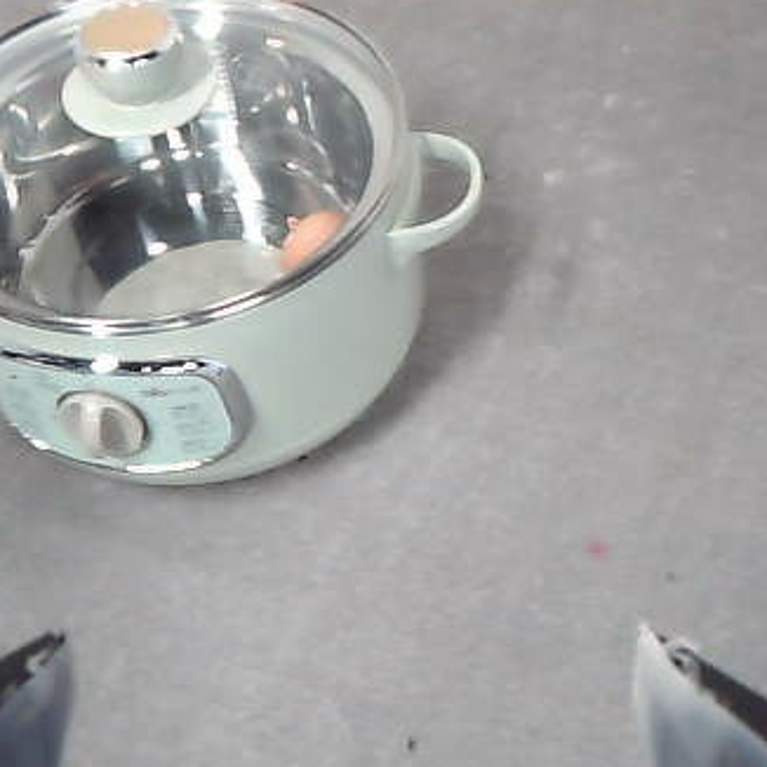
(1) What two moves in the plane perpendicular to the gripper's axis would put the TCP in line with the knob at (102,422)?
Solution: left 11.9 cm, then down 8.3 cm
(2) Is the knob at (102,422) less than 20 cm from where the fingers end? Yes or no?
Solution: no
